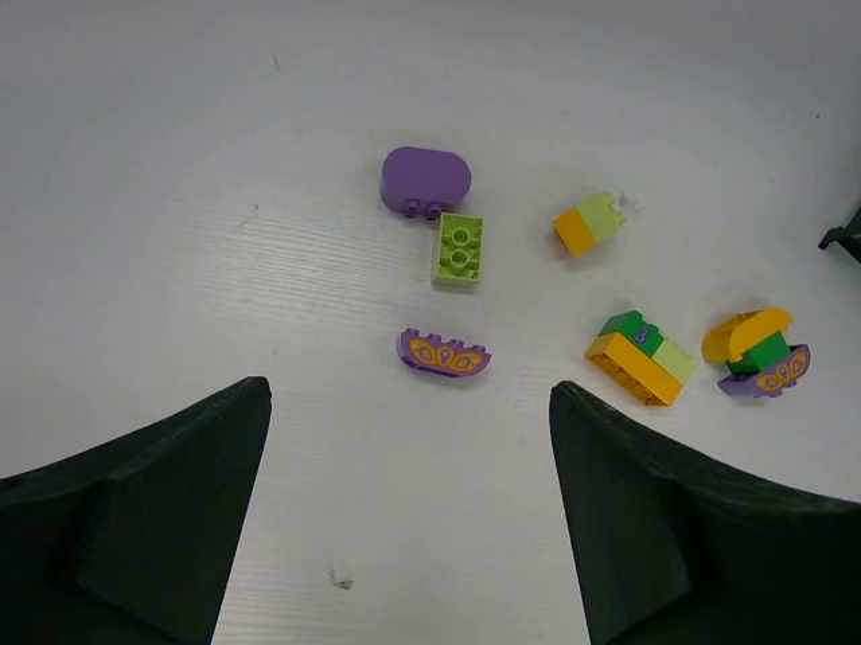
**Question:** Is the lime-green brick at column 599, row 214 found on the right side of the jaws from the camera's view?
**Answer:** Yes.

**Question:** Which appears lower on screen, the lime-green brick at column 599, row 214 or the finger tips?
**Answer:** In the photo, the finger tips appear lower than the lime-green brick at column 599, row 214.

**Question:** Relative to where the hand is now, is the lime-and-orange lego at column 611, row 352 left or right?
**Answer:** Confirmed: right.

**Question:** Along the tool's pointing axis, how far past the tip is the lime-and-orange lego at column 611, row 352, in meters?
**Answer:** 0.142 meters forward.

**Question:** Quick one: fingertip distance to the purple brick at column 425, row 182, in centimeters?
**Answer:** roughly 24.6 centimeters

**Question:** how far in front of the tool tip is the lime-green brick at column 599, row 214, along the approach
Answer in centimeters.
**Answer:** Something like 21.8 centimeters.

